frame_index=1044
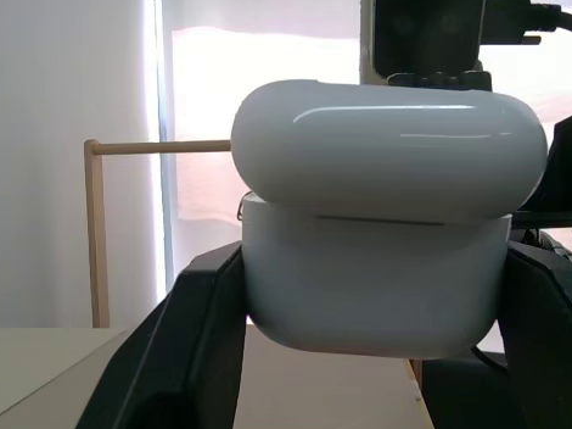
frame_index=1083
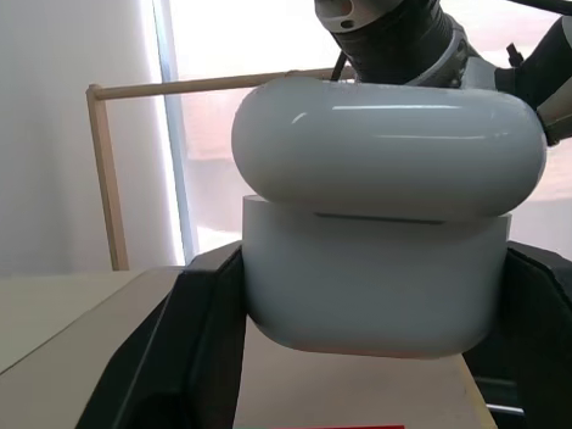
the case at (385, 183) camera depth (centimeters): 7.4
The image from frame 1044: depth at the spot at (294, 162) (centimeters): 7.4
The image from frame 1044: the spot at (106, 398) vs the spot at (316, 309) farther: spot at (316, 309)
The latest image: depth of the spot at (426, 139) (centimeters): 7.2
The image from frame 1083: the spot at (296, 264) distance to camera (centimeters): 8.6
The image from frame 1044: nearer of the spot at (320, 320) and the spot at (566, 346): spot at (566, 346)
